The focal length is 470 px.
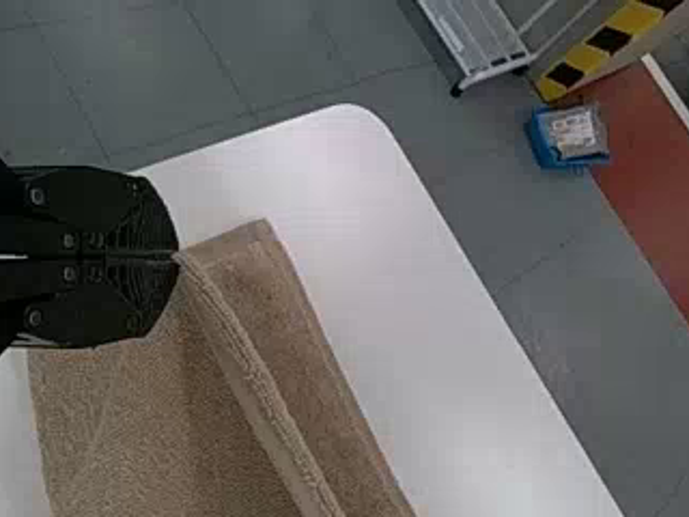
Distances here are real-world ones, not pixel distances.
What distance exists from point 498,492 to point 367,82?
4.579ft

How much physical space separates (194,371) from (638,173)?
219.1cm

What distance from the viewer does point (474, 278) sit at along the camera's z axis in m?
0.38

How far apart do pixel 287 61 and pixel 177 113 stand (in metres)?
0.40

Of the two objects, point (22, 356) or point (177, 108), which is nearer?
point (22, 356)

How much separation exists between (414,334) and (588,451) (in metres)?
1.36

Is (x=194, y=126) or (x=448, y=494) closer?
(x=448, y=494)

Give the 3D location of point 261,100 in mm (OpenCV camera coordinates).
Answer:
(-242, -460, 1344)

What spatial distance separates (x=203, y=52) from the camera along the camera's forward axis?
1.32 m

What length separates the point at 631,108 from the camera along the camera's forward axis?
2108 mm

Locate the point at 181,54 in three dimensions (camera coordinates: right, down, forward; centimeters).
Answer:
(-45.8, -57.3, 129.1)

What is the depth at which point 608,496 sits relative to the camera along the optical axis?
371 mm

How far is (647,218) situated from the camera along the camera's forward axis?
6.197ft

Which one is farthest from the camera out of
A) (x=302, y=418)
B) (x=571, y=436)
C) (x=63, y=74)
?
(x=63, y=74)

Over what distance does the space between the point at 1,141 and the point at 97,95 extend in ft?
0.81

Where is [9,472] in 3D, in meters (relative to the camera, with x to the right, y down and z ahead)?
(-0.170, 0.109, 0.231)

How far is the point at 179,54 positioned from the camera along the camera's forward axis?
4.228ft

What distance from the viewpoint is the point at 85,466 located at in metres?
0.24

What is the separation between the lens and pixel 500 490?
0.34 meters

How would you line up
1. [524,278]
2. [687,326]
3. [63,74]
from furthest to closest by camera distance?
[687,326]
[524,278]
[63,74]

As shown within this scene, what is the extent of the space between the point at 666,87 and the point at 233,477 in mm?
2798

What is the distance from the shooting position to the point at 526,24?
140.7 cm

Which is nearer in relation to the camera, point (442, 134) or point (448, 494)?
point (448, 494)
